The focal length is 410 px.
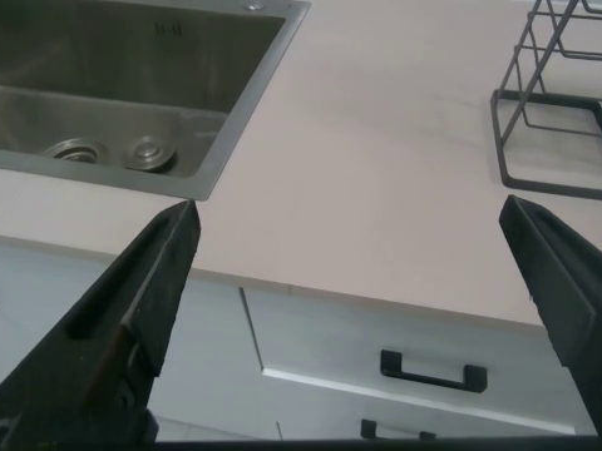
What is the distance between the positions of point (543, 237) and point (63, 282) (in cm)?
44.0

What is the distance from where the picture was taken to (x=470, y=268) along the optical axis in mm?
320

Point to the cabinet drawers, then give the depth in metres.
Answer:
[425, 363], 0.407 metres

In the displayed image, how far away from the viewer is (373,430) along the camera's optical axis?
0.59 meters

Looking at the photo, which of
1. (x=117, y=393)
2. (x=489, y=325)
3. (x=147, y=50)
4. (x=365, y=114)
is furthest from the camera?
(x=147, y=50)

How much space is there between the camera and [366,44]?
53.6cm

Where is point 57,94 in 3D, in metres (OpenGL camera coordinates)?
(-0.461, 0.248, -0.796)

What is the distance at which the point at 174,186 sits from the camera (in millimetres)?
377

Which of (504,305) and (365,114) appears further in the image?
(365,114)

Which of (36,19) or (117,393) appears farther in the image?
(36,19)

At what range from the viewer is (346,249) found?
0.33 m

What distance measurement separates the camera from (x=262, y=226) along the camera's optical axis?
0.35 meters

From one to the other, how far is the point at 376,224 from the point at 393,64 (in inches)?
10.19

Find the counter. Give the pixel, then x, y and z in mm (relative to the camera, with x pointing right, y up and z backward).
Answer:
(360, 138), at (61, 89, -418)

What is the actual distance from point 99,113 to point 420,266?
26.93 inches

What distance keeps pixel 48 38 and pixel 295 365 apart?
67.7cm

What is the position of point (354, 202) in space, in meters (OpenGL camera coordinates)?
(0.047, 0.021, -0.364)

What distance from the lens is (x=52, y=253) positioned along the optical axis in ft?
1.14

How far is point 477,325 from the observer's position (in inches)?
11.79
